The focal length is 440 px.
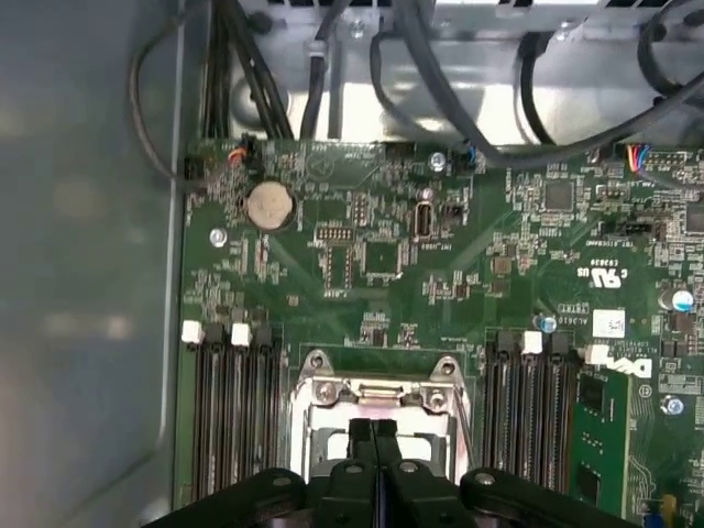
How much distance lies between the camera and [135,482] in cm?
16.7

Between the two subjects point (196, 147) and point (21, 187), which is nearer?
point (21, 187)

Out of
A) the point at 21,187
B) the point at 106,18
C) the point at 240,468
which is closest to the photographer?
the point at 21,187

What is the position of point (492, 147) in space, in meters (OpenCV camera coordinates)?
(0.054, -0.045, 0.163)

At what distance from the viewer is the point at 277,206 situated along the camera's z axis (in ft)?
0.61

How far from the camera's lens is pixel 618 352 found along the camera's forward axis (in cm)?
18.1

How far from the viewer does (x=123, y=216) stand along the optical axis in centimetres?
15.4

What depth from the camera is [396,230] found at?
188mm

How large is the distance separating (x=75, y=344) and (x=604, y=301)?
19.7 cm

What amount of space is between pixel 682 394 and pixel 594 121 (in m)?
0.12

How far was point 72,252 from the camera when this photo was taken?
0.13 metres

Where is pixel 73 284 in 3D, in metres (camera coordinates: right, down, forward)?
(-0.083, 0.005, 0.130)

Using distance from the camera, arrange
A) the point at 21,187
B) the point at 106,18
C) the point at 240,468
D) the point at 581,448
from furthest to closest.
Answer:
the point at 240,468
the point at 581,448
the point at 106,18
the point at 21,187

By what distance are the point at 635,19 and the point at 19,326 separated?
26.0 cm

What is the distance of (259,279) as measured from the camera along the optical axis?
192 millimetres

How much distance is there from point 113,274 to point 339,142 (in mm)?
104

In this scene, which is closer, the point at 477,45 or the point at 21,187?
the point at 21,187

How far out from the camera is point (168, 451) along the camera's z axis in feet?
0.62

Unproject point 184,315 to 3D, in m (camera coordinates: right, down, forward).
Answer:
(-0.073, 0.021, 0.193)

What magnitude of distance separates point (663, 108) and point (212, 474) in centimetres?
23.8

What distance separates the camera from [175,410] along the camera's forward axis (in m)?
0.19

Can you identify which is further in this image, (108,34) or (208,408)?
(208,408)

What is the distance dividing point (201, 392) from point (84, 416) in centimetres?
5.7
